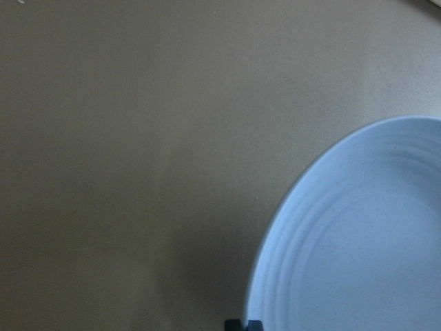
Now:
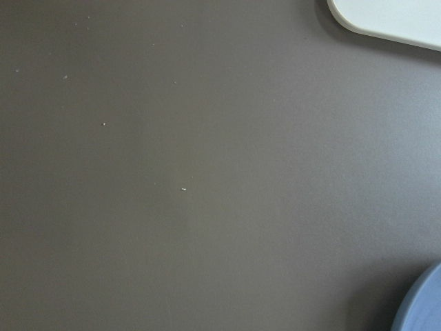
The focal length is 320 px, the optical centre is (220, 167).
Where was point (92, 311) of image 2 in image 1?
out of view
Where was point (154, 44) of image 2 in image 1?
out of view
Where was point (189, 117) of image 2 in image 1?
out of view
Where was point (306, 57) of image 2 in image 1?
out of view
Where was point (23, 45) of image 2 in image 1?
out of view
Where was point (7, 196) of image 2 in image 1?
out of view
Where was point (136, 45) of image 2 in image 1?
out of view
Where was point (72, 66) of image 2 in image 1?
out of view
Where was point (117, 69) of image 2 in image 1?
out of view
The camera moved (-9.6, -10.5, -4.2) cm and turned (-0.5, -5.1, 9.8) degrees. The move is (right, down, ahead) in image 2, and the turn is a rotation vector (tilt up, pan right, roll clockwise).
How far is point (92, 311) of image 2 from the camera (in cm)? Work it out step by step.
Match in image 1: out of view, so can't triangulate
Depth by eye ~ 22.2 cm
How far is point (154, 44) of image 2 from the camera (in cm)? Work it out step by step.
Match in image 1: out of view, so can't triangulate
Depth by eye ~ 26.2 cm
